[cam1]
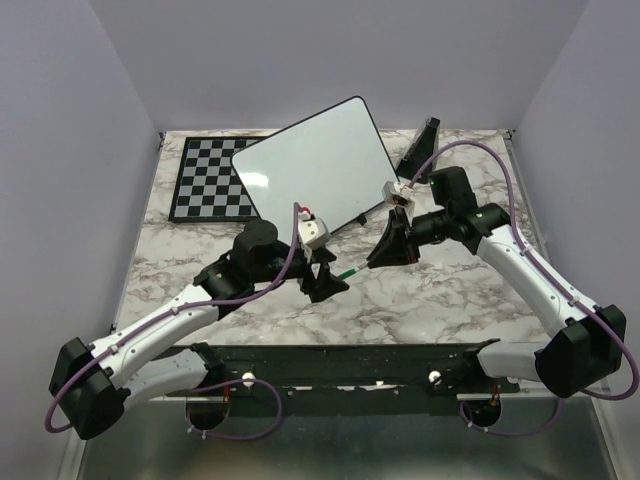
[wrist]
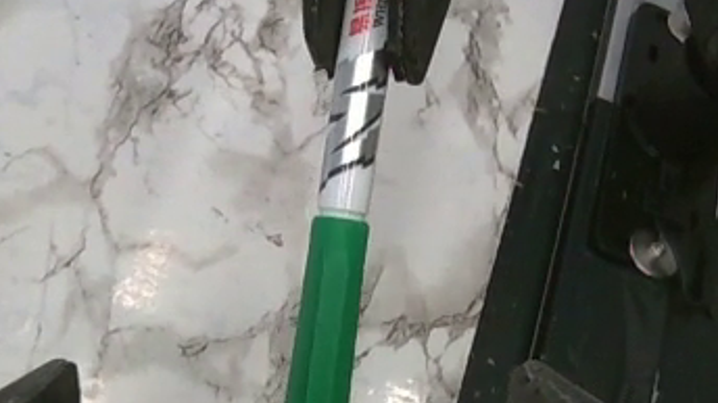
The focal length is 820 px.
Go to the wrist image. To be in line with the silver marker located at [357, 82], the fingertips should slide 0.011 meters to the right.
